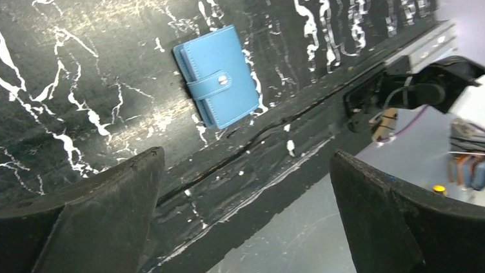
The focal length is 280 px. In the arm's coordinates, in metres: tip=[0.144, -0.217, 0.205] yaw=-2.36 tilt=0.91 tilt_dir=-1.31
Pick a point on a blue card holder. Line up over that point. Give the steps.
Blue card holder: at (216, 72)
Spot straight below the gripper: (154, 119)
Gap right in the picture ≈ 0.063 m
Gap up in the picture ≈ 0.052 m
Picture right, in the arm's axes = (cos(yaw), sin(yaw)) = (cos(-2.36), sin(-2.36)) = (-0.710, -0.704)
Picture up, in the arm's axes = (-sin(yaw), cos(yaw)) = (0.704, -0.710)
Move = gap right · picture right + gap up · picture up = 0.063 · (-0.710, -0.704) + 0.052 · (0.704, -0.710) = (-0.008, -0.081) m
Goal = tip + move = (0.144, -0.217) + (-0.008, -0.081) = (0.136, -0.298) m
Distance to move = √((-0.008)² + (-0.081)²) = 0.081 m
Lined up before the move (within 0.02 m)? 0.081 ≥ 0.02, so no
